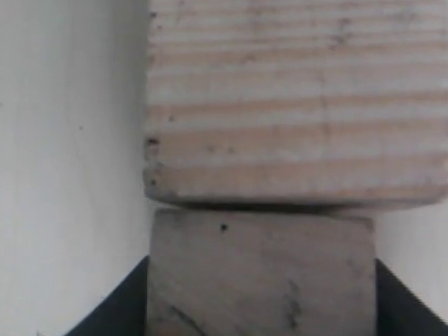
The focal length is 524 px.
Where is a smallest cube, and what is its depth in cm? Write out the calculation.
Pixel: (261, 325)
Endpoints: (146, 317), (376, 317)
Span in pixels = 376 - 146 = 230 px
Real span ≈ 3.7 cm
Depth = focal length × real span / span in pixels = 524 × 3.7 / 230 = 8.4 cm
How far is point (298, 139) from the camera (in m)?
0.08
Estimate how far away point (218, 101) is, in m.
0.08
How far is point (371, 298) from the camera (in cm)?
8.5
